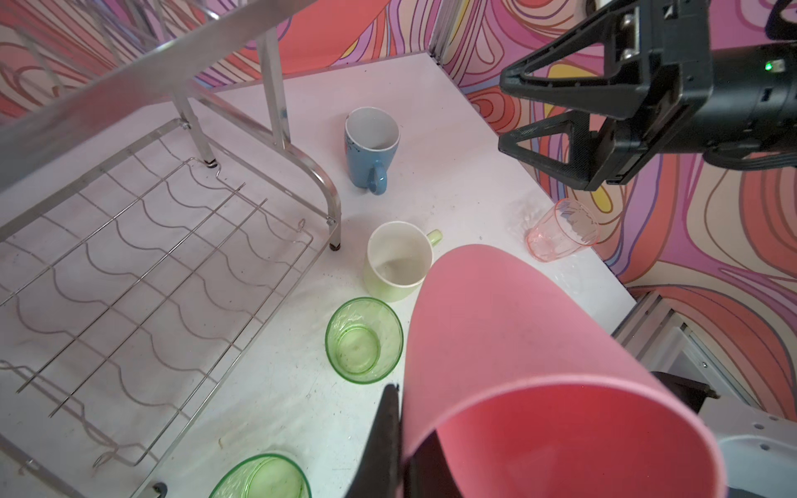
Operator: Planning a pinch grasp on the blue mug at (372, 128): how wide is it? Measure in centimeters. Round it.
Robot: 7 cm
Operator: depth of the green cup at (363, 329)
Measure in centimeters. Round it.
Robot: 38 cm
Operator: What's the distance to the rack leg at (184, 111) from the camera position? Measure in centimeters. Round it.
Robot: 35 cm
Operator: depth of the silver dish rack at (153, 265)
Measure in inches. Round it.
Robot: 14 in
